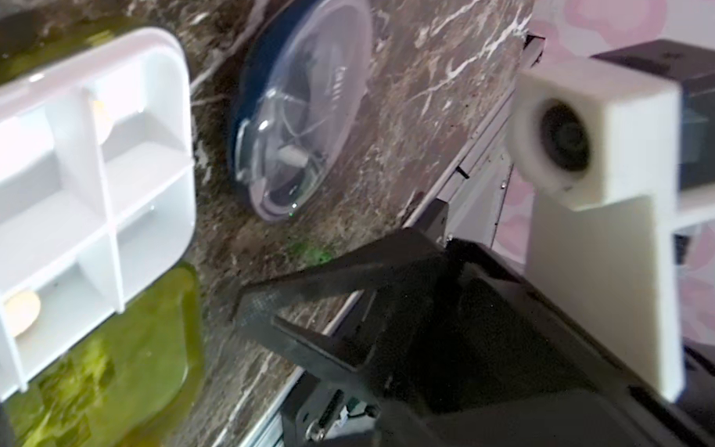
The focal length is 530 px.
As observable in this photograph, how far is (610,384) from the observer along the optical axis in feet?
0.576

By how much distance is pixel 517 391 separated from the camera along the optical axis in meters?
0.193

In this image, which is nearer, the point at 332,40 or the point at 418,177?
the point at 332,40

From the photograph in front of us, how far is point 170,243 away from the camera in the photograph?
5.31 inches

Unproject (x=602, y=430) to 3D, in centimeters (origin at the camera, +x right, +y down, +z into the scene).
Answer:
(5.3, 4.4, 15.9)

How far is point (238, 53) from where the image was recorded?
0.514 ft

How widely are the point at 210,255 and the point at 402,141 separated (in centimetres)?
16.8

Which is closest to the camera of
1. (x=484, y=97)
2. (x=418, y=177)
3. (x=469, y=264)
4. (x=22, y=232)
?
(x=22, y=232)

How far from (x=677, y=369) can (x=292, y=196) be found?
11.3 centimetres

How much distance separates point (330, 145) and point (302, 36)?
0.168ft

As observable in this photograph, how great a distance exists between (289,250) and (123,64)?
0.158m

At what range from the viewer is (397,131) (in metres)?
0.313

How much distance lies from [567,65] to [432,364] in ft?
0.377

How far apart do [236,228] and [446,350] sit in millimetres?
87

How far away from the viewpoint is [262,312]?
0.189 metres

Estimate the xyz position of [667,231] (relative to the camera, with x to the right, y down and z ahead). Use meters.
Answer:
(0.074, -0.001, 0.166)

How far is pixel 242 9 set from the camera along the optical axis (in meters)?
0.150

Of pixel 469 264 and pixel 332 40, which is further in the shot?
pixel 469 264

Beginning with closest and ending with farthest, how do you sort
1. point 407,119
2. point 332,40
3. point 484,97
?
point 332,40 < point 407,119 < point 484,97

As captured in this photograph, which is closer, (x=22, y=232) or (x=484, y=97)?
(x=22, y=232)

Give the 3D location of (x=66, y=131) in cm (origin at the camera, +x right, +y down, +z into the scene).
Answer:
(-5.9, -1.7, 9.6)

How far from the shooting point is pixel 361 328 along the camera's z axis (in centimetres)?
23.0

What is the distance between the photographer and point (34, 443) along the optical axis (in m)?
0.143
